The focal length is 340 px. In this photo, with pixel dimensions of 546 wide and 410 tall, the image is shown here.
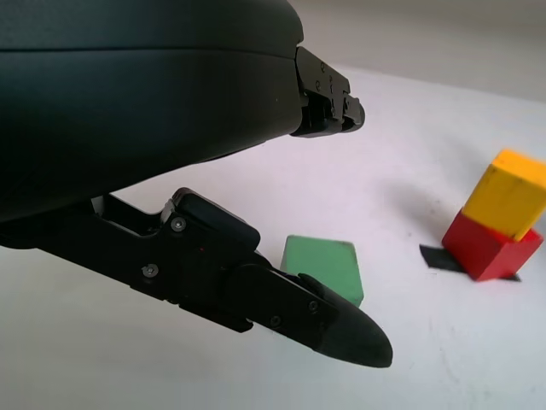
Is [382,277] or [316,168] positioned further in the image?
[316,168]

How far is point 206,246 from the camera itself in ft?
0.28

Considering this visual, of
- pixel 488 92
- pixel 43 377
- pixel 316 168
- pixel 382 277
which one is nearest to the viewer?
pixel 43 377

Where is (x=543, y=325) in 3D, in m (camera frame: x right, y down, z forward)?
(0.216, 0.097, 0.264)

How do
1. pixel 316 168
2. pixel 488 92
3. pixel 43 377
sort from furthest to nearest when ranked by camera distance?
pixel 488 92, pixel 316 168, pixel 43 377

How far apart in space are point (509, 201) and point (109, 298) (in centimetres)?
30.5

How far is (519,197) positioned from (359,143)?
0.749 feet

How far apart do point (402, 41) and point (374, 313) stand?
1.722 ft

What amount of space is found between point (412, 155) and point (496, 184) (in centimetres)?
19.9

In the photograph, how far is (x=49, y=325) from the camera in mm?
224

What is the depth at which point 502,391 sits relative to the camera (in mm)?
222

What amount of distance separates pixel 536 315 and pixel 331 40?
1.726 ft

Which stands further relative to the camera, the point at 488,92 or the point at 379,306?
the point at 488,92

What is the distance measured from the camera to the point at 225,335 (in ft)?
0.77

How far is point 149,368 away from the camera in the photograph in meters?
0.21

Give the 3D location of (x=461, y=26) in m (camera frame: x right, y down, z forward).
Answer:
(0.323, -0.298, 0.563)

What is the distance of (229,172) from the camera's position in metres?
0.37

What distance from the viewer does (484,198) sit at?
0.26m

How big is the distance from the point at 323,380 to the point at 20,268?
0.778ft

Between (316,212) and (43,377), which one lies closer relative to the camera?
(43,377)

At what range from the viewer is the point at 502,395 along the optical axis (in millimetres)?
220

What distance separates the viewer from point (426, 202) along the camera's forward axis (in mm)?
370

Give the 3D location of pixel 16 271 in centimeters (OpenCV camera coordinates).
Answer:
(-19.3, 5.2, 25.1)
